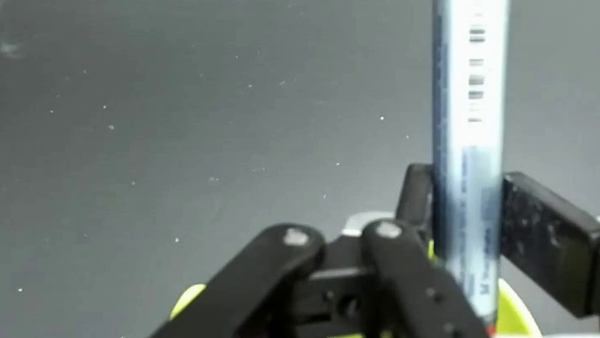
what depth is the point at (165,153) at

Close to 12.2 in.

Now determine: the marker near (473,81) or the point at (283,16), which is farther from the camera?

The more distant is the point at (283,16).

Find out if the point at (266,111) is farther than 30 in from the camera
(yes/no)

no

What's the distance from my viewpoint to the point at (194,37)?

13.6 in, roughly.

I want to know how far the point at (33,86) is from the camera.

Roughly 12.6 in from the viewpoint.

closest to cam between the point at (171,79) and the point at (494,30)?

Closer: the point at (494,30)

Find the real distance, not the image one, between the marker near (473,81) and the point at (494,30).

About 0.5 in.

